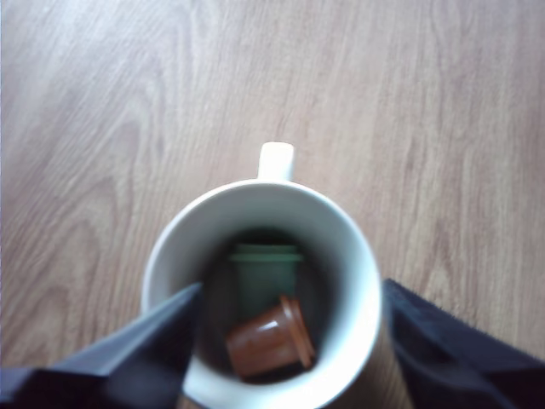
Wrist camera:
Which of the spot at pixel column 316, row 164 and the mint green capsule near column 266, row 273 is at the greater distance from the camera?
the spot at pixel column 316, row 164

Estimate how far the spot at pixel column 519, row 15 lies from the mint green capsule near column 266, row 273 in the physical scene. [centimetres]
26.2 centimetres

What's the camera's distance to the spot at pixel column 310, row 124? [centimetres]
24.3 centimetres

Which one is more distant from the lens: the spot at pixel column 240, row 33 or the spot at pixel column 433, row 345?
the spot at pixel column 240, row 33

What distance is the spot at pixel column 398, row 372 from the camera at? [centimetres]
20.1 centimetres

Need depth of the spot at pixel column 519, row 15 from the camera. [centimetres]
27.4 centimetres

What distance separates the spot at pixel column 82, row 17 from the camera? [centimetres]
25.9 centimetres

